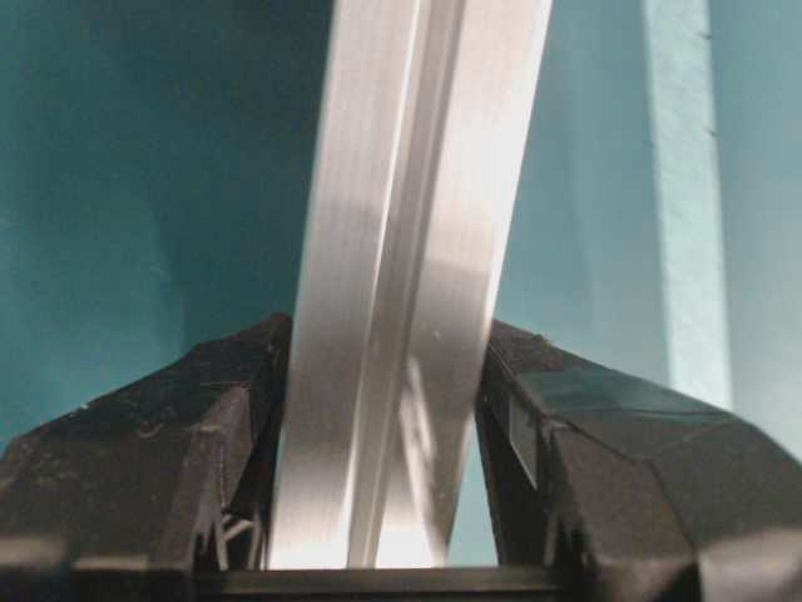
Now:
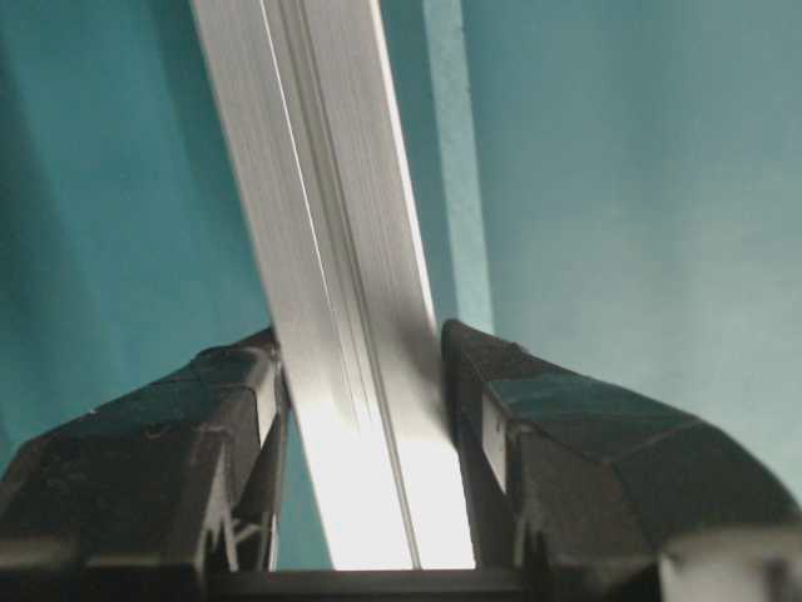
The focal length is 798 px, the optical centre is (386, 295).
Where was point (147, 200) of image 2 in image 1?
[195, 271]
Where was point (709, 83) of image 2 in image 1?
out of view
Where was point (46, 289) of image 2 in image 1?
[36, 405]
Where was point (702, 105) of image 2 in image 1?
out of view
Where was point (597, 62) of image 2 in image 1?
out of view
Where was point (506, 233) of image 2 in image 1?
[771, 334]
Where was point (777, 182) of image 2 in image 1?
out of view
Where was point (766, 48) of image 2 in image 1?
out of view
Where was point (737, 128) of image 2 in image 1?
out of view
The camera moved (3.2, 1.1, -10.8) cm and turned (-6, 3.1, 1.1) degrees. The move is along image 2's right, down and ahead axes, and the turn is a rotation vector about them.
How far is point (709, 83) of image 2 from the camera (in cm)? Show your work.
Match in image 1: out of view, so can't triangulate
Depth ≈ 26.6 cm
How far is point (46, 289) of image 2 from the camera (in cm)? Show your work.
Match in image 1: (36, 405)
Lens distortion: small
Without the rotation = (36, 405) rotated by (6, -3.1, -1.1) degrees = (-12, 330)
Shift in x = -12 − 46 = -58 px
Pixels from centre = -12 − 386 = -398 px
Depth = (focal length × move right − pixels from centre × move ahead) ÷ shift = (798 × 3.2 − (-398) × (-10.8)) ÷ (-58) = (2553.6 − 4298.4) ÷ (-58) = -1744.8 ÷ (-58) = 30.1 cm
